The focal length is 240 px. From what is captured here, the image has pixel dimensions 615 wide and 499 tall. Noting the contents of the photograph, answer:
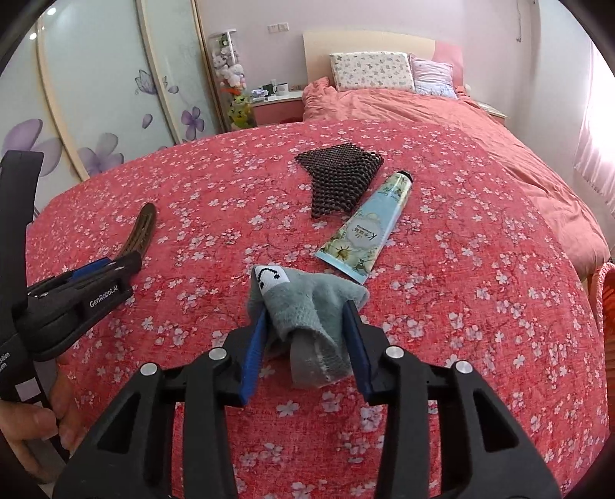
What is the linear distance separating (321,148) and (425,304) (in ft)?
0.731

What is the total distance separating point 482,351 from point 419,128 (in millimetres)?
342

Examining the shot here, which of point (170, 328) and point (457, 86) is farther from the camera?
point (457, 86)

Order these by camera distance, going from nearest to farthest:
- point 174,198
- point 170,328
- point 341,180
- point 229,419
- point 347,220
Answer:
point 229,419 < point 170,328 < point 347,220 < point 341,180 < point 174,198

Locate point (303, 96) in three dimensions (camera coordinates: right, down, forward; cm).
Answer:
(-3.3, -113.4, 149.5)

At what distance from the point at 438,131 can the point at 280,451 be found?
43.7 cm

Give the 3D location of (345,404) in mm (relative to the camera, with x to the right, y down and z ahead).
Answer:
(19, 77, 100)

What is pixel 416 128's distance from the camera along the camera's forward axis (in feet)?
1.040

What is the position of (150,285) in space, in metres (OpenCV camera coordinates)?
(-0.127, 0.028, 0.160)

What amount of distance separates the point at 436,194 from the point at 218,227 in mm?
206

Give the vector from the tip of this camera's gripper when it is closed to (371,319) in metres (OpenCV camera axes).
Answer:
(0.036, 0.004, 0.001)

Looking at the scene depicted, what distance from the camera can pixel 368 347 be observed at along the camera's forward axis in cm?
7.7

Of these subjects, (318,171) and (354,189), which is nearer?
(354,189)

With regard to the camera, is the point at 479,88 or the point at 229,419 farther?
the point at 479,88

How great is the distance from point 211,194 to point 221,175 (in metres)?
0.037

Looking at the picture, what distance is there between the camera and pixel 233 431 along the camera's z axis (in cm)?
9.2

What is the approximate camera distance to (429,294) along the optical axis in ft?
0.448

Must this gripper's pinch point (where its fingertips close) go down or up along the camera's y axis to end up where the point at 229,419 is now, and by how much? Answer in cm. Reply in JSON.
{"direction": "down", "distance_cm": 5.3}

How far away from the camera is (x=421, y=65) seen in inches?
54.30

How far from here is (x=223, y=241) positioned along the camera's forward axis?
18.3 centimetres

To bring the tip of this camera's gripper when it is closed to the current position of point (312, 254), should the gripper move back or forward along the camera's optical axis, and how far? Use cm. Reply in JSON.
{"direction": "forward", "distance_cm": 3.7}

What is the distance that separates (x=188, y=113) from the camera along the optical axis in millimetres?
1381

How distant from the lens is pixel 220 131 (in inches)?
76.90

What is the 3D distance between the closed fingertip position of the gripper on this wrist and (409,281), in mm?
69

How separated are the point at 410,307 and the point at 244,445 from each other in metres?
0.123

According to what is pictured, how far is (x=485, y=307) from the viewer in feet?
0.406

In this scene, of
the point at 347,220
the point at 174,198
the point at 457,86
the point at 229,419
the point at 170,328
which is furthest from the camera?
the point at 457,86
